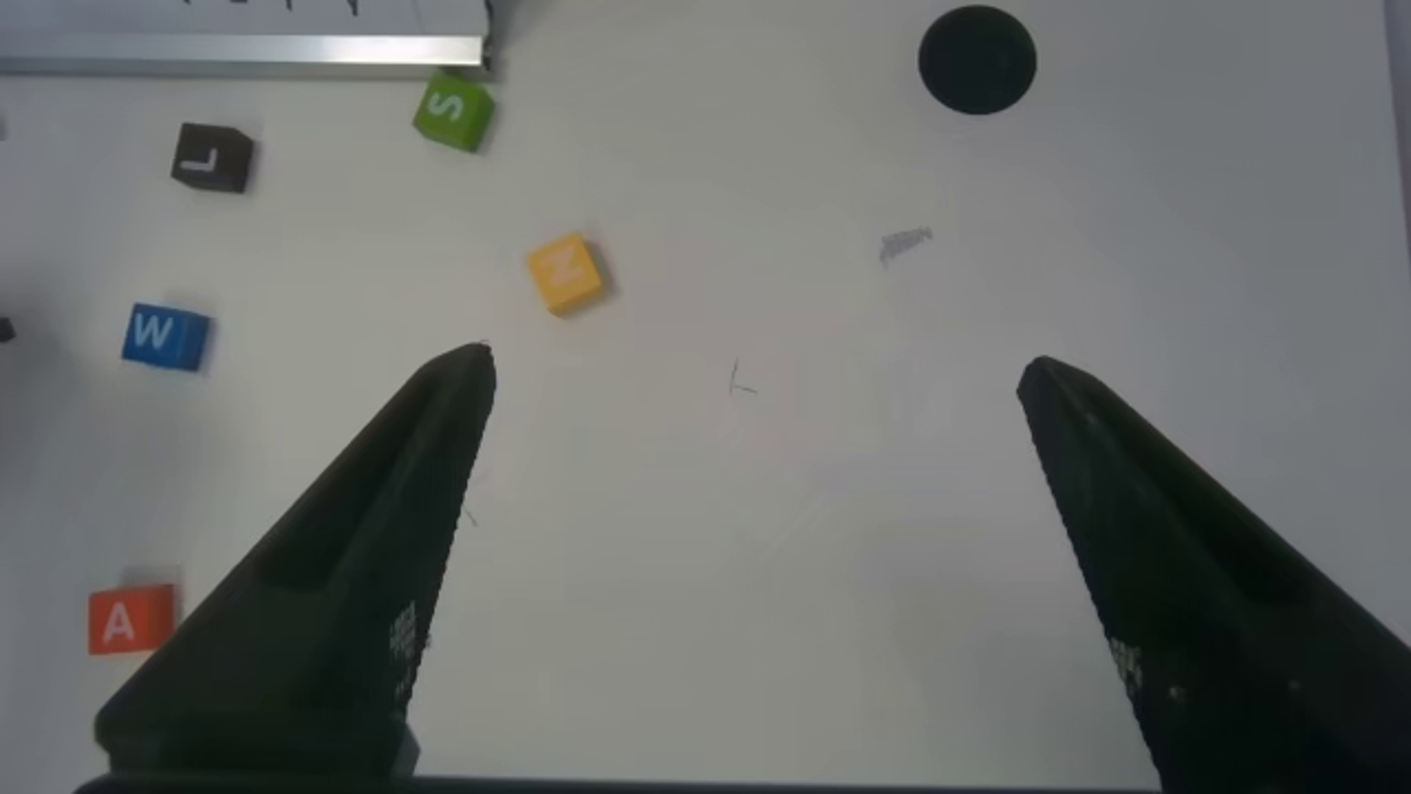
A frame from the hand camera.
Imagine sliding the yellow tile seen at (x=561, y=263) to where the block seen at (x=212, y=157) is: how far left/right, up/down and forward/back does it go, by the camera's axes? left by 17.9 cm, up by 5.7 cm and forward by 1.4 cm
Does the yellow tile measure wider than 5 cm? no
